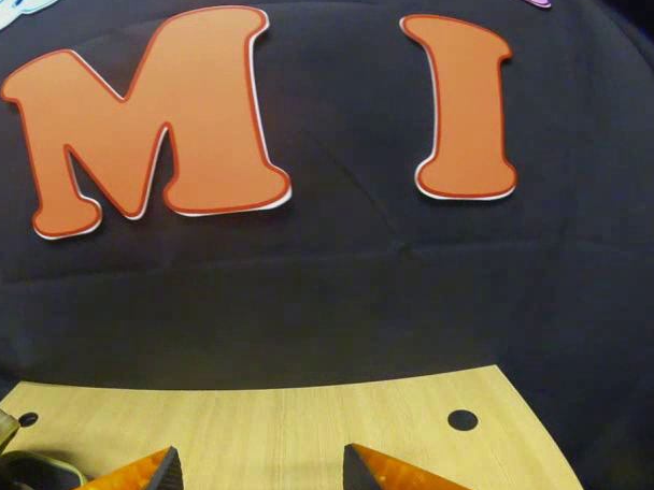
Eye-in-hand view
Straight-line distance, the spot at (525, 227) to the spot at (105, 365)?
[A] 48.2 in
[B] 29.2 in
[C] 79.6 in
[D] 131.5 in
B
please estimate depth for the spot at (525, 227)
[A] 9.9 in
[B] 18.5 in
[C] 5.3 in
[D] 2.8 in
B
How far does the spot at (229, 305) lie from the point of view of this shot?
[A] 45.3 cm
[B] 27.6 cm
A
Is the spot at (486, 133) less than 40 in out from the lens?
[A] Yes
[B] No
A
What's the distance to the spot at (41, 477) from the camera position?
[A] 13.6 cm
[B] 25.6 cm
B
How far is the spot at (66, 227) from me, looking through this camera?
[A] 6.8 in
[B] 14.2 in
B
